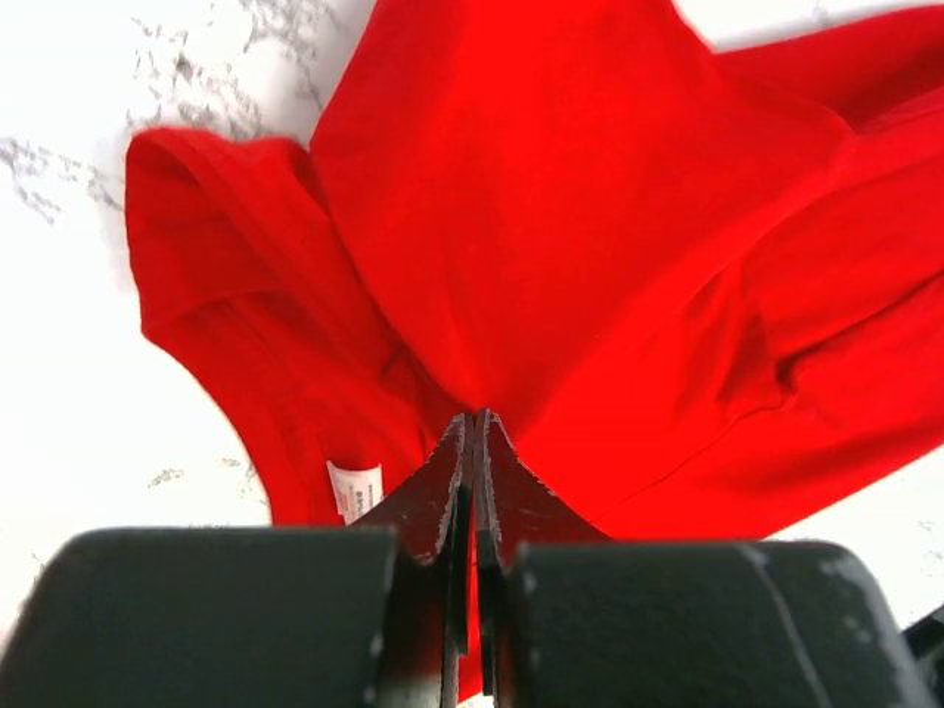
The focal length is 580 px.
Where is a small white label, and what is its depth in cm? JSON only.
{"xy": [359, 487], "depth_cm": 21.5}
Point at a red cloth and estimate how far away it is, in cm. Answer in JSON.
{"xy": [651, 247], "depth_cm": 22.0}
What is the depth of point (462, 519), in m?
0.087
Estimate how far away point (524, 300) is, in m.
0.209
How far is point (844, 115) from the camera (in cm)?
26.6
